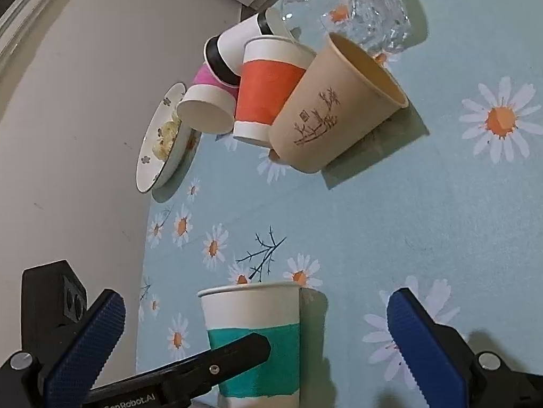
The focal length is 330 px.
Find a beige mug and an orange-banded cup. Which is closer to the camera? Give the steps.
Beige mug: pixel (344, 93), depth ~ 17.9 cm
Orange-banded cup: pixel (273, 62), depth ~ 25.4 cm
Depths: 17.9 < 25.4
Closer to the camera: beige mug
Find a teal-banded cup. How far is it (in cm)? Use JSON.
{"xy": [264, 391], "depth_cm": 18.5}
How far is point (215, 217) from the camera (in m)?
0.38
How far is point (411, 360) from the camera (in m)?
0.09
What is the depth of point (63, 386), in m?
0.07
